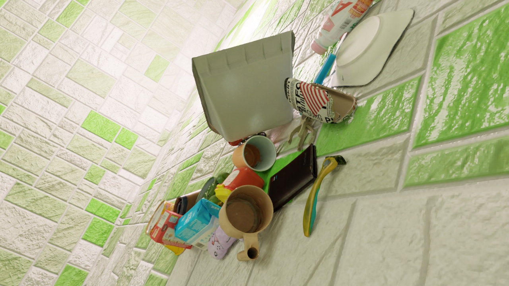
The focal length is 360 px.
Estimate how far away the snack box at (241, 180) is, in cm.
78.2
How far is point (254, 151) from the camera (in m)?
0.80
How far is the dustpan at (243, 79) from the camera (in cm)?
83.6
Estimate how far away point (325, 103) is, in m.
0.64
